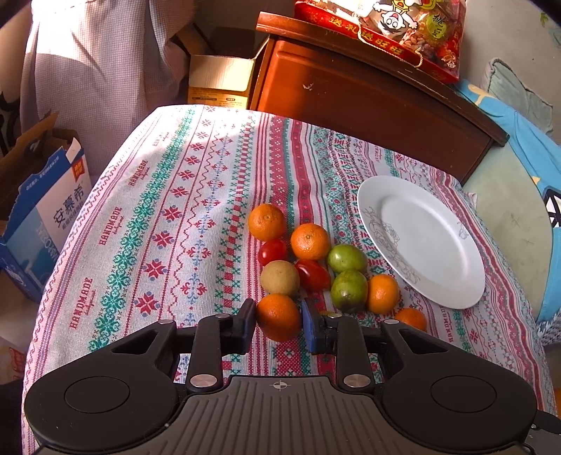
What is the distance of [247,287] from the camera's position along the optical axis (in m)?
0.19

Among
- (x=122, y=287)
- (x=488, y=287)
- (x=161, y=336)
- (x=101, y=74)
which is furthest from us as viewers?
(x=101, y=74)

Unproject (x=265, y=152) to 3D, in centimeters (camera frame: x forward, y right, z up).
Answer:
(31.5, -2.0, 11.3)

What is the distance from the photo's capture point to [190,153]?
0.28 meters

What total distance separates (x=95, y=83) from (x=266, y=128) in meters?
0.34

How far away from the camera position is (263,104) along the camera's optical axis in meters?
0.37

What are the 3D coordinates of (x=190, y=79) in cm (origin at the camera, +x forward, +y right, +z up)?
(42.1, -17.9, 32.0)

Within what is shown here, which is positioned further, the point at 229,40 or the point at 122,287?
the point at 229,40

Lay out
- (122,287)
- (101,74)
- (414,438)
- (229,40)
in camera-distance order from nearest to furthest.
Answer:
(414,438), (122,287), (101,74), (229,40)

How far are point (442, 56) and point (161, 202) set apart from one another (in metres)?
0.63

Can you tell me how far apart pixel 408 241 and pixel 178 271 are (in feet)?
0.79

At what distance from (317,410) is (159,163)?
272 millimetres

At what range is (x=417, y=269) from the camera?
0.25m

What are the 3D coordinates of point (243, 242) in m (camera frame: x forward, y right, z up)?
(0.218, -0.032, -0.001)

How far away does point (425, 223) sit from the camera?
312 millimetres

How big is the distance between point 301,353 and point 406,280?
0.12 metres

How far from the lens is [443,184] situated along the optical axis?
426mm

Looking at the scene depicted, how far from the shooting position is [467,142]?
1.240ft

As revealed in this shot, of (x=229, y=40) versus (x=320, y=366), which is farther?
(x=229, y=40)

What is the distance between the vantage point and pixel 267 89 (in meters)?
0.35

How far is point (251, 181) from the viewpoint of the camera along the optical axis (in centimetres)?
26.9

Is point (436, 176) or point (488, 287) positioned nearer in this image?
point (488, 287)

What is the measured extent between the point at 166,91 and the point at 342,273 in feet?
1.60
